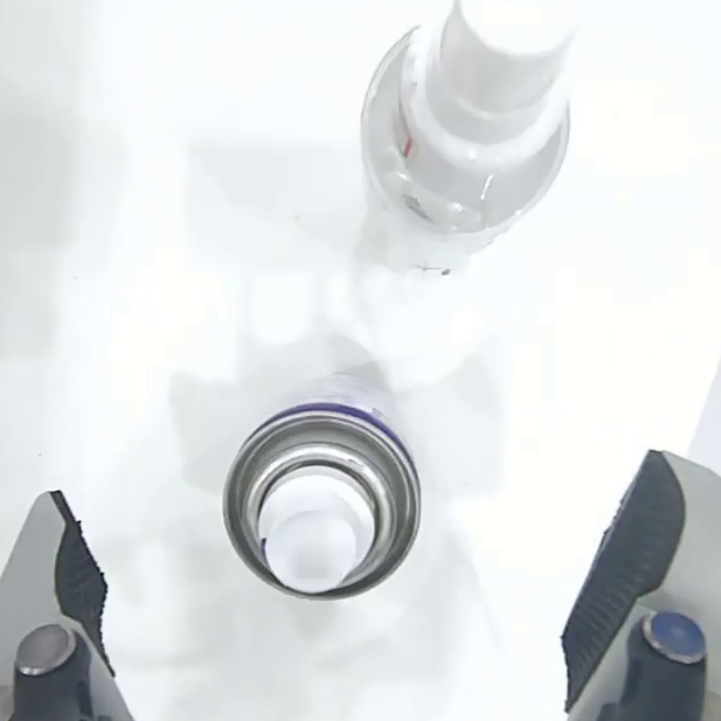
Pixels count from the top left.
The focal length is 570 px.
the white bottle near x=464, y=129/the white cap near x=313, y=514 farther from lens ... The white cap.
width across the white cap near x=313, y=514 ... 2.3 centimeters.
